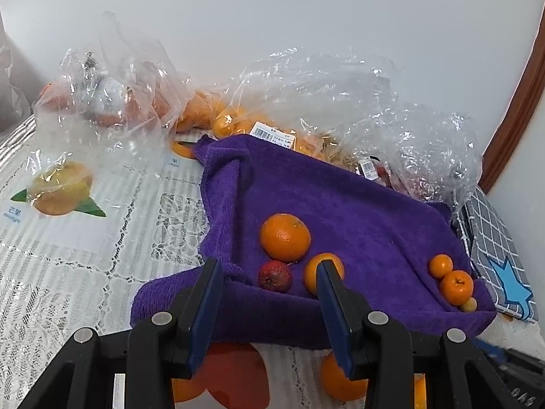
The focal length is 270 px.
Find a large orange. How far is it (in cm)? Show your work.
Location: (285, 236)
Endpoints: (266, 219), (303, 256)
Apparent size = √((303 - 266)² + (256 - 219)²) = 52 px
Physical size ≈ 4.1 cm
Depth = focal length · physical size / apparent size = 270 · 4.1 / 52 = 21.3 cm
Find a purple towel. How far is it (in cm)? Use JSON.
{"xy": [385, 236], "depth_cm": 31.5}
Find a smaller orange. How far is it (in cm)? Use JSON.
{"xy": [441, 264], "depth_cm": 27.4}
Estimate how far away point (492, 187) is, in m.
0.59
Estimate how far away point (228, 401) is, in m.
0.12
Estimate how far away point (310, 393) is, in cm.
13.8
